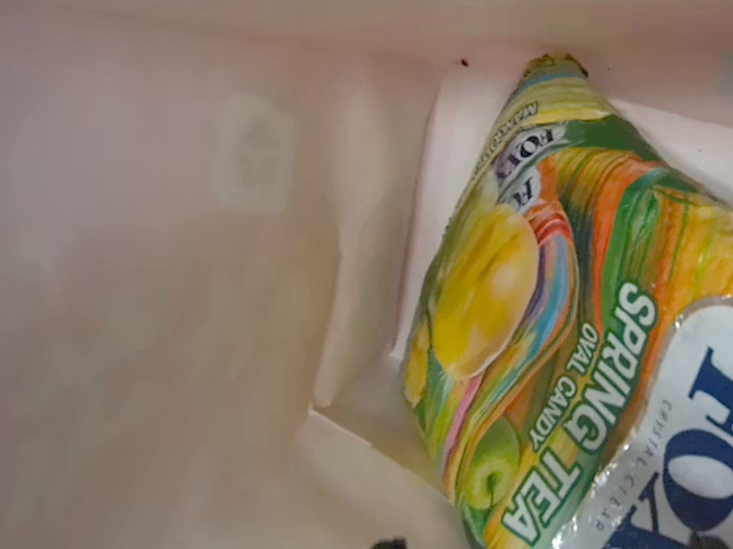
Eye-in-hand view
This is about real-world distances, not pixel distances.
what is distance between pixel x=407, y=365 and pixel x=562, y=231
distance from pixel x=407, y=365 to pixel x=562, y=231 is roughly 9.0 cm
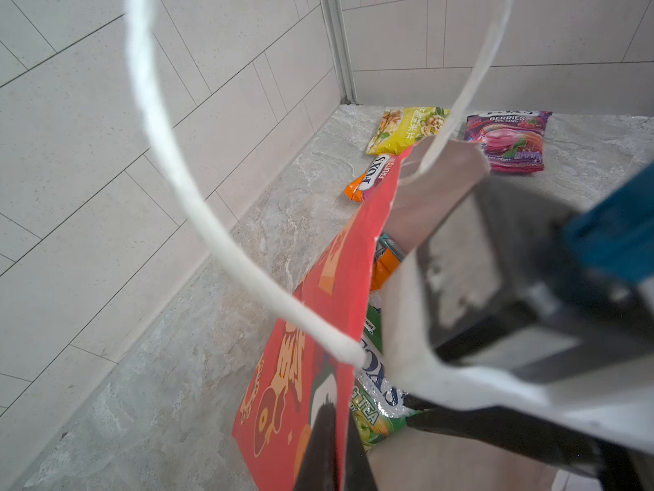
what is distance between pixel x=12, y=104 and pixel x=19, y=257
distance from pixel x=12, y=104 to pixel x=19, y=257 is roughly 18.1 cm
